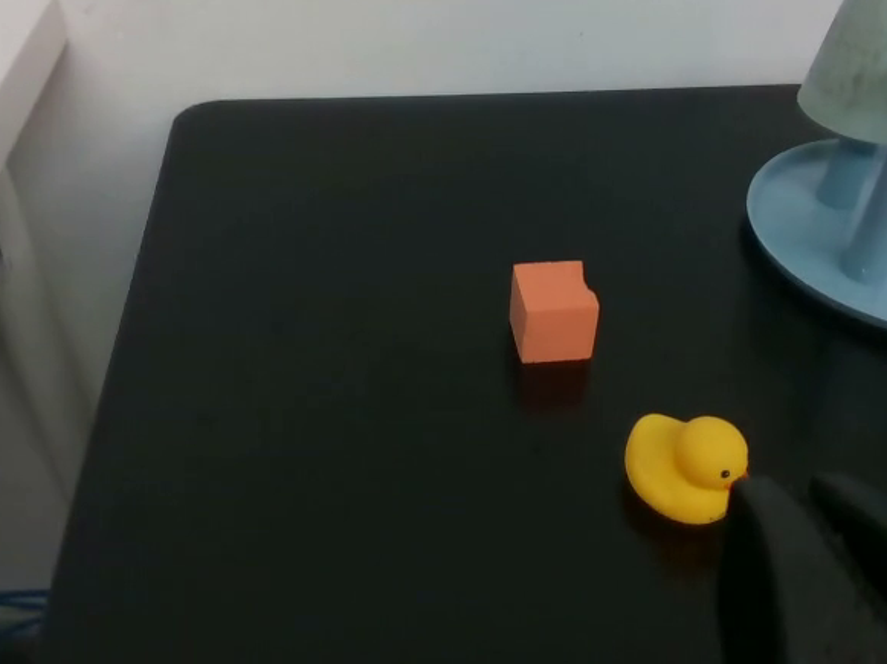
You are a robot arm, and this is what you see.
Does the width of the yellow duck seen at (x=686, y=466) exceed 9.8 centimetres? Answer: no
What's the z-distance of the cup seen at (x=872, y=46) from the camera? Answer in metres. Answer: 0.53 metres
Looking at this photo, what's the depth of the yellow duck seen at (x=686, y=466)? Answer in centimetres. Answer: 41 centimetres
